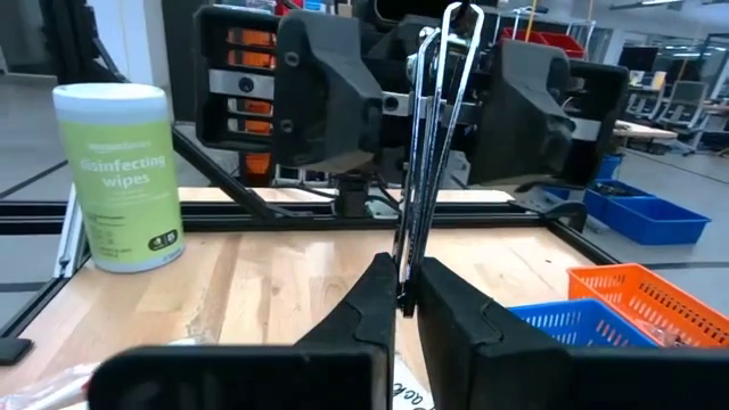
distance camera to the point at x=643, y=67 (inches): 180.4
depth order the point at x=391, y=211 vs the point at x=663, y=43 - farther: point at x=663, y=43
the point at x=319, y=311 observed depth (inches): 16.4
spatial distance the point at x=147, y=196 to the point at x=319, y=311 (inches): 9.4
true distance the point at x=219, y=55 to the point at x=643, y=67 (inches): 232.8
sensor-to-point at x=219, y=55 distance (inches): 6.1
lens-to-point at x=358, y=34 distance (inches): 5.3
depth reading for the point at x=147, y=196 (inches): 16.7
